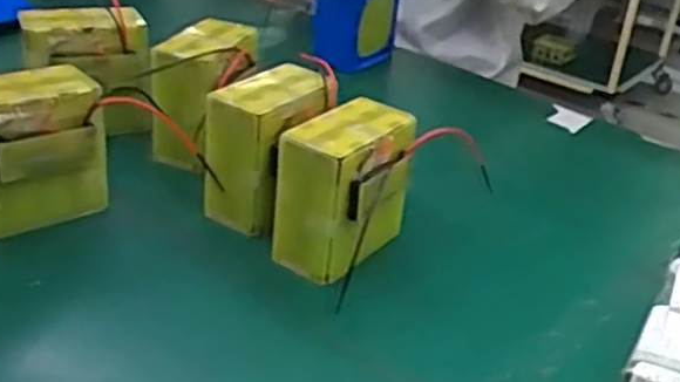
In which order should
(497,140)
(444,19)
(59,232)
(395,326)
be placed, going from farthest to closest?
(444,19) > (497,140) > (59,232) > (395,326)

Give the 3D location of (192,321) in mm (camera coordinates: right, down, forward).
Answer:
(-142, 127, 824)

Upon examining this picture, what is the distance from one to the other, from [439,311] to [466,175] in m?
0.371

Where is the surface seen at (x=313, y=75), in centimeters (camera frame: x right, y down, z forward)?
(-2.8, -12.5, 92.6)

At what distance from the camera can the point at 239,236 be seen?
89.7 cm

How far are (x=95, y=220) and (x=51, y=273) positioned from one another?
0.252 ft

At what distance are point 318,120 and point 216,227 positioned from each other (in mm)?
172

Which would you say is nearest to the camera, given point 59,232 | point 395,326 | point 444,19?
point 395,326

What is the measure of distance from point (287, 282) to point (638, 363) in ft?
1.103

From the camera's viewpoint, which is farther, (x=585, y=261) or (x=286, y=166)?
(x=585, y=261)

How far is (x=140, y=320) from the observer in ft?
2.706

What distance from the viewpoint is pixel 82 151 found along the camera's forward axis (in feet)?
2.705

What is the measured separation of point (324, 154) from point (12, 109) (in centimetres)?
28.6

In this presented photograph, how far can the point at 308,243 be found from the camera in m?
0.812

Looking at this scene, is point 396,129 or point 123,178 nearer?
point 396,129

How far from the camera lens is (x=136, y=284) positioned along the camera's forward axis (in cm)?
85.3

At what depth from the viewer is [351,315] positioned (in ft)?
2.624

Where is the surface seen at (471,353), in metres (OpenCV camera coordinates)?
(0.120, 0.148, 0.768)

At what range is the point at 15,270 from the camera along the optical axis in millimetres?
842

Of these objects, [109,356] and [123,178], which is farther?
[123,178]

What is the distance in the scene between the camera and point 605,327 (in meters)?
0.825

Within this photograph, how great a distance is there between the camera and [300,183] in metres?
0.787
